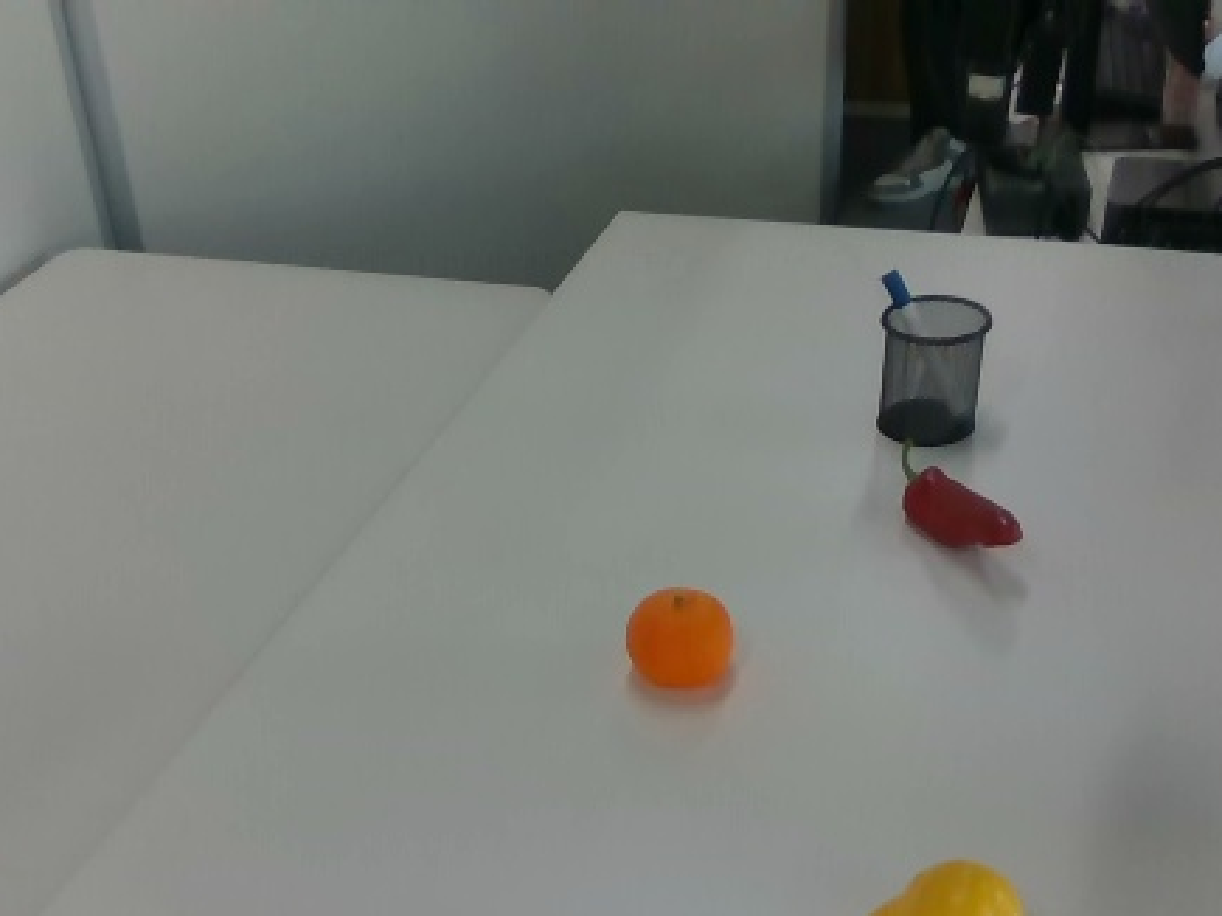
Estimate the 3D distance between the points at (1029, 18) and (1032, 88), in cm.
9.9
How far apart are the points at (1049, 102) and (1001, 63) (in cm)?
12.2
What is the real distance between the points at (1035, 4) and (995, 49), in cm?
4.3
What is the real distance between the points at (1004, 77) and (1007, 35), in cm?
3.5
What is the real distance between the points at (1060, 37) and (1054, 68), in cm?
1.7
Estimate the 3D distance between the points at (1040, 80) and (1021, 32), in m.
0.097
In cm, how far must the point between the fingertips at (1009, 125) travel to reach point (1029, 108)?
4.3
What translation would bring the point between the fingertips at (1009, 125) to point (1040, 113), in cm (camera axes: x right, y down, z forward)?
2.7, -1.6, 3.0
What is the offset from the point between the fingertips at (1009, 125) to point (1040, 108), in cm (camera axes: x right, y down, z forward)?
2.6, -1.9, 2.9
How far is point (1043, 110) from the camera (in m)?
1.008
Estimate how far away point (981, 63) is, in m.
0.906
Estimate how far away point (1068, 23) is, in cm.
97.7
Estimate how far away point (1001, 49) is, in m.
0.894
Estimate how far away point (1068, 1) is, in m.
0.957
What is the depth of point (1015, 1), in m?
0.886
